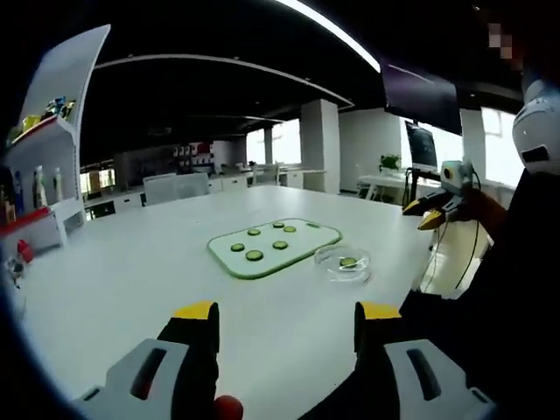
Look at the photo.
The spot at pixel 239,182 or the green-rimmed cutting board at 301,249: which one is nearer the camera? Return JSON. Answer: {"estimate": "green-rimmed cutting board at 301,249"}
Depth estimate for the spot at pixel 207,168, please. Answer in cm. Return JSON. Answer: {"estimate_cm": 543.0}
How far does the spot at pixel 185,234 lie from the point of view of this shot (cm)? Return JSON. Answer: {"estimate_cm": 46.3}
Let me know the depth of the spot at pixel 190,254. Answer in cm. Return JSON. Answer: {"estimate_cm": 35.9}
